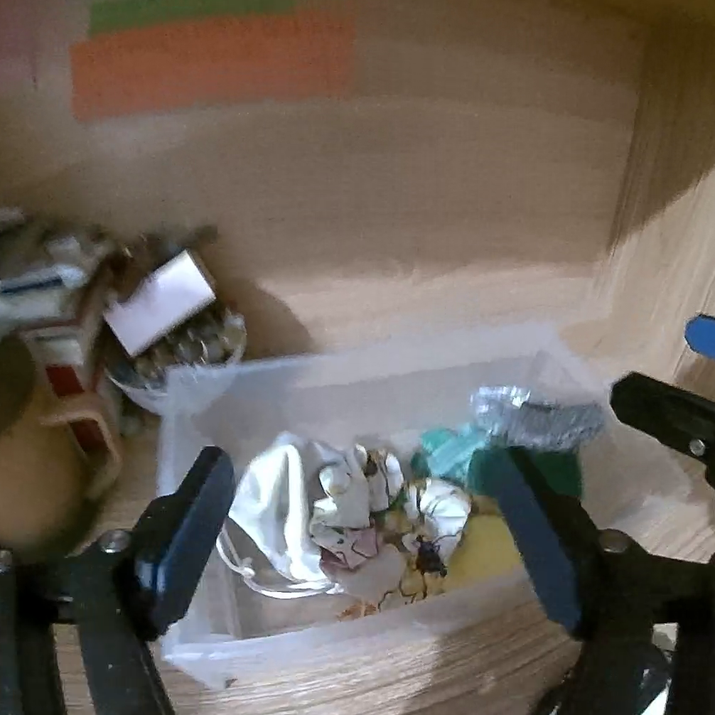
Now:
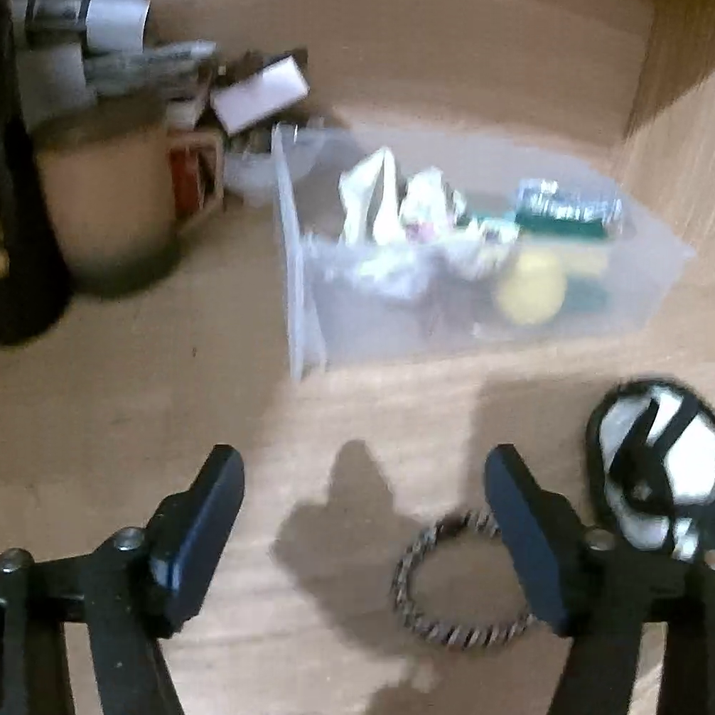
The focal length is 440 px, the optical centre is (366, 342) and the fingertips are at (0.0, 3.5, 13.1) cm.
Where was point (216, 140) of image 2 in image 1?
[100, 403]
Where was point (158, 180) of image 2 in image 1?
[46, 475]
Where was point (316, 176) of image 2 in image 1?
[228, 409]
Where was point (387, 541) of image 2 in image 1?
out of view
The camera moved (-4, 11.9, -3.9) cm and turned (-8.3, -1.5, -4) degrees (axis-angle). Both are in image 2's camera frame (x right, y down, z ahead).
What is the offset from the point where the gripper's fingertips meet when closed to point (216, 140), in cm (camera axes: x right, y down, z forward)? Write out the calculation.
Match in image 1: (100, 403)
Lens distortion: too large to triangulate
Depth by eye ~ 23.1 cm
Right of the camera ~ -8.9 cm
Down from the camera ~ -12.0 cm
From the fingertips = (right, down, depth) - fingertips = (-8.9, -12.0, 23.1) - (0.0, 3.5, 13.1) = (-8.9, -15.5, 10.0) cm
Would the fingertips close on that exact spot? no
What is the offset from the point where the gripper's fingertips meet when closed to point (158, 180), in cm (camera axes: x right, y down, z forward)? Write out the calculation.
Match in image 1: (46, 475)
Lens distortion: too large to triangulate
Depth by eye ~ 22.2 cm
Right of the camera ~ -12.1 cm
Down from the camera ~ -9.3 cm
From the fingertips = (right, down, depth) - fingertips = (-12.1, -9.3, 22.2) - (0.0, 3.5, 13.1) = (-12.1, -12.8, 9.1) cm
Would the fingertips close on that exact spot? no
